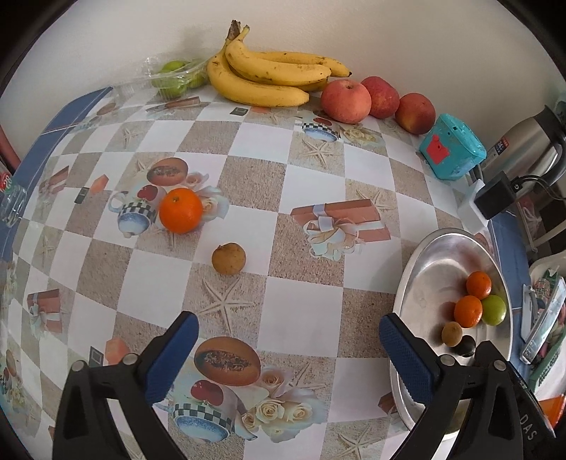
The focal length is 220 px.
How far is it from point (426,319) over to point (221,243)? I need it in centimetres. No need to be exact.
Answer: approx. 22 centimetres
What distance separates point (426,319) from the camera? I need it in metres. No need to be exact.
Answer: approx. 0.18 metres
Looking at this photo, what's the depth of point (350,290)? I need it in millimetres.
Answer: approx. 184 millimetres
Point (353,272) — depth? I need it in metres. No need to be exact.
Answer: approx. 0.19 metres
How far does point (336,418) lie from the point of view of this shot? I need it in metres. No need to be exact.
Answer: approx. 0.14 metres
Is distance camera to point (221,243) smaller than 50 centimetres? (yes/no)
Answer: yes
